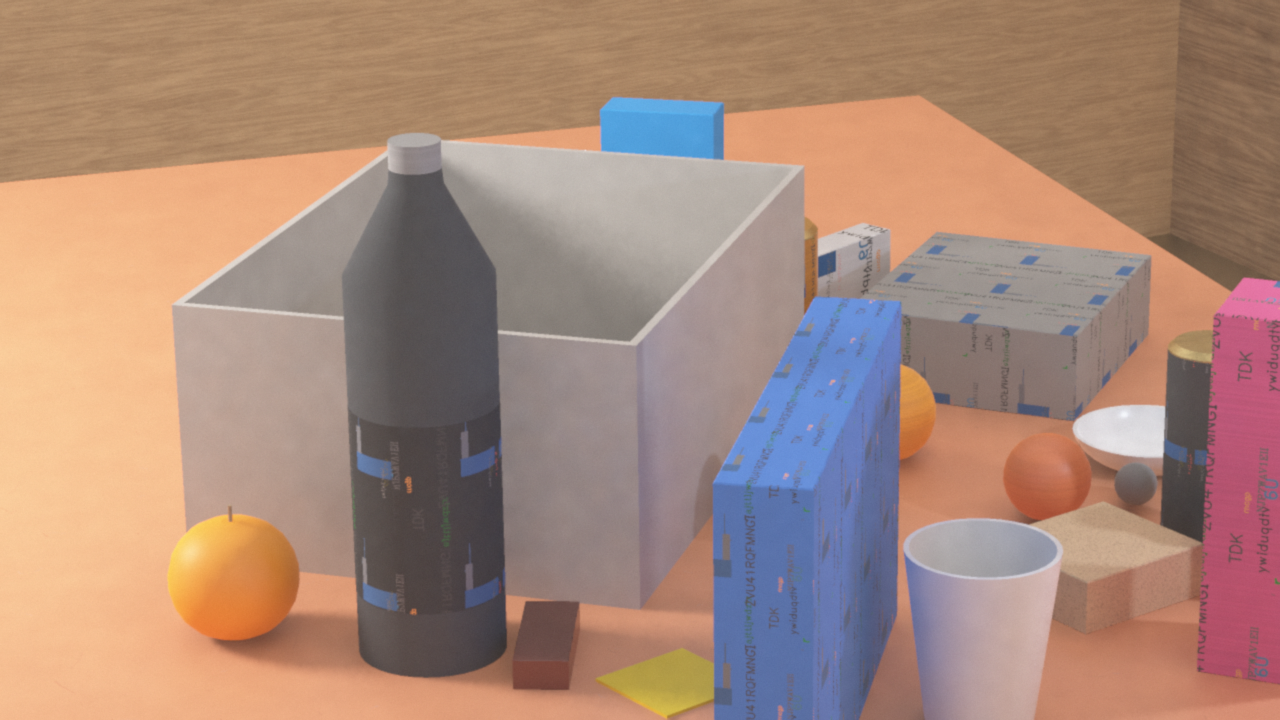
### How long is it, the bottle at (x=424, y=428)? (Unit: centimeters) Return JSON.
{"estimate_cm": 32}

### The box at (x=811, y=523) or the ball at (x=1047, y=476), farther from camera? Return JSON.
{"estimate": "ball"}

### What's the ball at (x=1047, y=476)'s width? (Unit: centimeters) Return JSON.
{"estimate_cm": 6}

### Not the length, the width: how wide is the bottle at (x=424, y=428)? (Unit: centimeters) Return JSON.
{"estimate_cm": 9}

